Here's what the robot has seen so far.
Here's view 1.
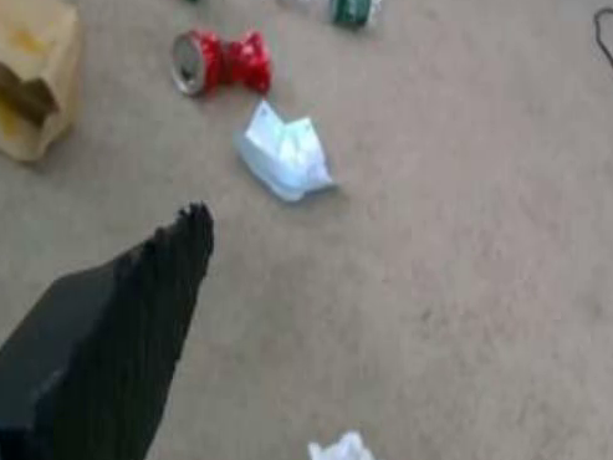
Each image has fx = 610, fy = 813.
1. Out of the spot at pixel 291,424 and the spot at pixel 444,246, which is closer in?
spot at pixel 291,424
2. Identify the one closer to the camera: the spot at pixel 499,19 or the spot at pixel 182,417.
spot at pixel 182,417
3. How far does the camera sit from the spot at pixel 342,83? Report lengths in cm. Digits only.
89.0
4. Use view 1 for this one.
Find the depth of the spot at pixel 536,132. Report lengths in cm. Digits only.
100.8
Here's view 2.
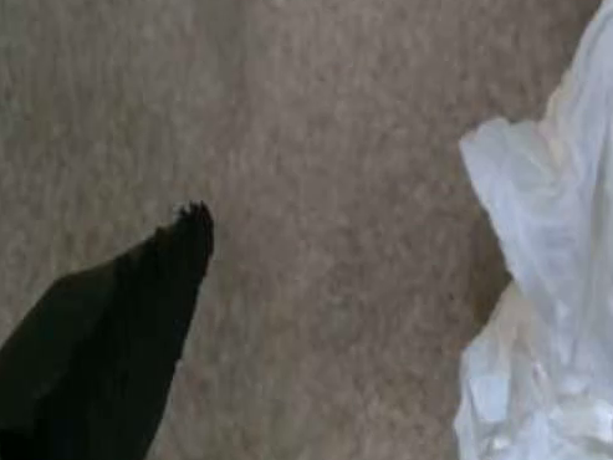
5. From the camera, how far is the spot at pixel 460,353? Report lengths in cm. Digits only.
13.7
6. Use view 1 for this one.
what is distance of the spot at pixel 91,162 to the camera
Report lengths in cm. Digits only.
65.3
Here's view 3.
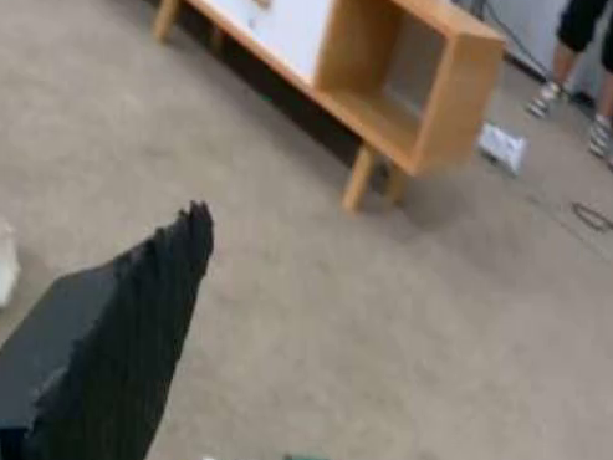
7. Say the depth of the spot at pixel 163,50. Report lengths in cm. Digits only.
171.2
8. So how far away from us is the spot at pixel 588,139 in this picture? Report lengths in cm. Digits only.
299.4
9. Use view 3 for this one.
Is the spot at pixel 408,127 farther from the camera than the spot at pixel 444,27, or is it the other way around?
spot at pixel 408,127
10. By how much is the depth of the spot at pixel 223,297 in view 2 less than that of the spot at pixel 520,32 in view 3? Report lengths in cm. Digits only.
366.4
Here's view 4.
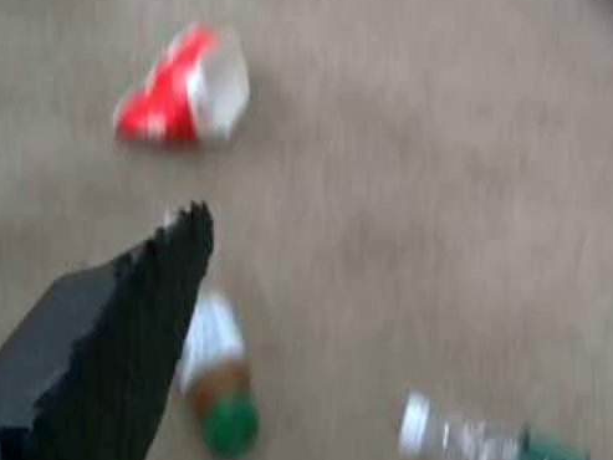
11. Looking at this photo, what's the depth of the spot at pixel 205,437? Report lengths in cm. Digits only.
47.3
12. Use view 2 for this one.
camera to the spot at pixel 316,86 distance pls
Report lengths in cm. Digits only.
13.0
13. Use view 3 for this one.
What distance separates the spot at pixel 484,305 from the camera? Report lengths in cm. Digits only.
130.5
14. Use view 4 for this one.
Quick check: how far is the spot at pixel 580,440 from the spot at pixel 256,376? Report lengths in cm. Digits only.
29.6
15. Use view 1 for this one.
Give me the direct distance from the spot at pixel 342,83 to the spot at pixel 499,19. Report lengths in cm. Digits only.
54.9
